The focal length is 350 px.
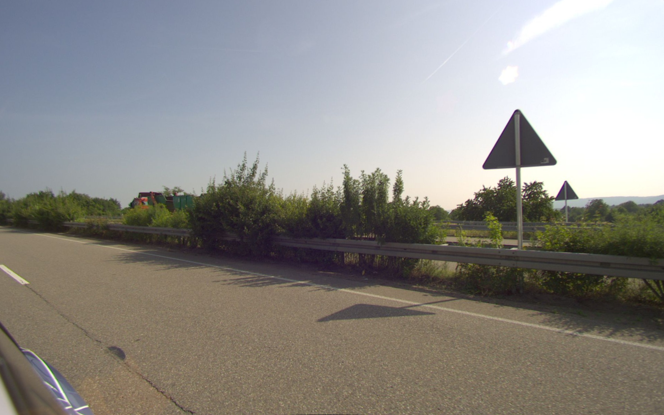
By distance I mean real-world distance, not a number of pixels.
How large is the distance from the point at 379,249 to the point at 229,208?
20.7ft

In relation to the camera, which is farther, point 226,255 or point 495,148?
point 226,255

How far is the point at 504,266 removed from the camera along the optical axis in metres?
6.33

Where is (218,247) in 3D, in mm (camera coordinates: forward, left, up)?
(11829, 3707, -1358)

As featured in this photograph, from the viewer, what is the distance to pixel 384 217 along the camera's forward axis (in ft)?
25.6

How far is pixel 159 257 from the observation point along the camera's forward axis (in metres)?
11.3

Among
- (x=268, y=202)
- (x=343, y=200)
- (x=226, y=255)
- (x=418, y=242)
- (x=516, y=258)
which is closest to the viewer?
(x=516, y=258)

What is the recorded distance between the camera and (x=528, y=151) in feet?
20.0

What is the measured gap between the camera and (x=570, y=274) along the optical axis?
5806 mm

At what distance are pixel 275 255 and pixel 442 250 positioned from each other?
5685 mm

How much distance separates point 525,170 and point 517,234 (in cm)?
114

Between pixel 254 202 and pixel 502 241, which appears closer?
pixel 502 241

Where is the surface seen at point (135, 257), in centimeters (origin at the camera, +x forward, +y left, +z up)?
(1125, 626, -162)

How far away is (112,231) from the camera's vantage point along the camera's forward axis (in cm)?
1939

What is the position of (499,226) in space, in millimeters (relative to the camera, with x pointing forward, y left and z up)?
(6287, -3151, -352)

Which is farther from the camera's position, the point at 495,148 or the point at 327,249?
the point at 327,249

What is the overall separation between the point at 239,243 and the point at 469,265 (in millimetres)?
7394

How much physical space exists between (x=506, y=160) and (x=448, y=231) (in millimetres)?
1771

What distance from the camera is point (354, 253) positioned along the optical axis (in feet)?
28.0

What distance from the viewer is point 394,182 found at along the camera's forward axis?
25.3ft

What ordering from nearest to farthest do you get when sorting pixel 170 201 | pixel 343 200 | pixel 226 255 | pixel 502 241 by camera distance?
pixel 502 241
pixel 343 200
pixel 226 255
pixel 170 201

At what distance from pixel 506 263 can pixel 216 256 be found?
9.02 metres

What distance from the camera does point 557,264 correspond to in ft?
17.9
